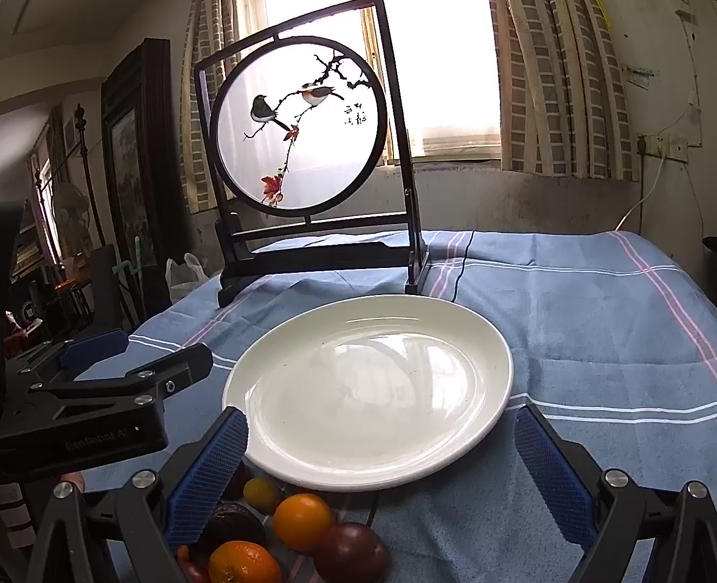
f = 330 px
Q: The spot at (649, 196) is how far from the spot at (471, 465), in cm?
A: About 113.6 cm.
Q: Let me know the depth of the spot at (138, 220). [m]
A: About 1.482 m.
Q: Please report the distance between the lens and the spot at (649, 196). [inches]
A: About 29.8 in.
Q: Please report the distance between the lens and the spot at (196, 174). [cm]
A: About 116.4 cm.
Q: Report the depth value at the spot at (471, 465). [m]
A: About 0.198 m.
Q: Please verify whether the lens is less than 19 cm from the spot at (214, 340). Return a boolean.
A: False
